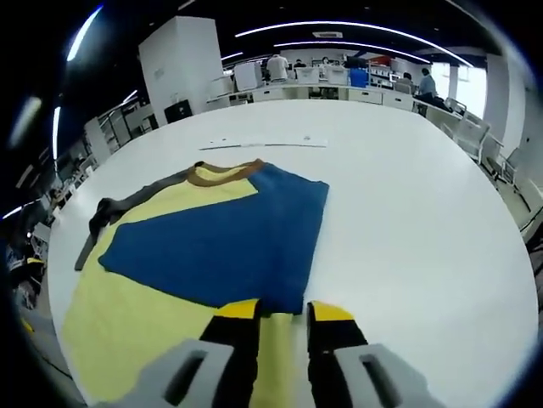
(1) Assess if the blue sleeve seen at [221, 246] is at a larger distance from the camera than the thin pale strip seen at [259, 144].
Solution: nope
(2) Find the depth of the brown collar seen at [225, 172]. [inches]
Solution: ~9.9 inches
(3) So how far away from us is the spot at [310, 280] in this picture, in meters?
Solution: ~0.132 meters
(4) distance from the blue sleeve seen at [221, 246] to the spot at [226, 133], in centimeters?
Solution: ~37.1 centimeters
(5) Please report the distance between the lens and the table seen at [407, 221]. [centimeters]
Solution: ~15.6 centimeters
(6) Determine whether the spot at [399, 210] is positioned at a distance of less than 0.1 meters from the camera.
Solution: nope
